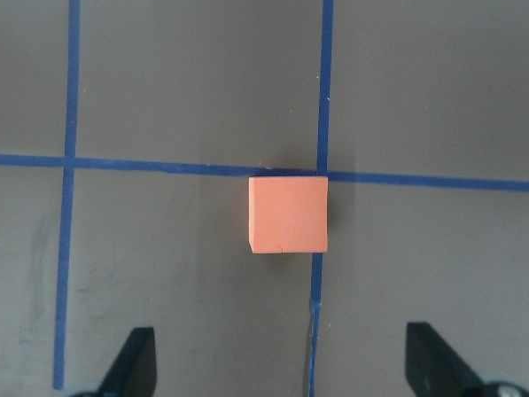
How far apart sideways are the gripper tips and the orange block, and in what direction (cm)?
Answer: right 1.8
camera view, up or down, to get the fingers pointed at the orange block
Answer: up
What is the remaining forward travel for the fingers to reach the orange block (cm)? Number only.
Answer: 17.0
